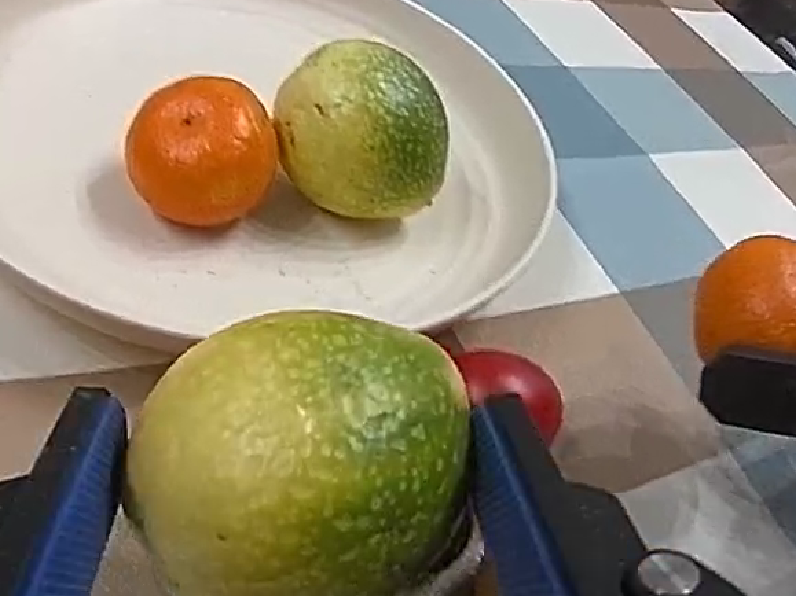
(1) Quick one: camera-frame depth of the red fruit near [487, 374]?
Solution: 18.4 centimetres
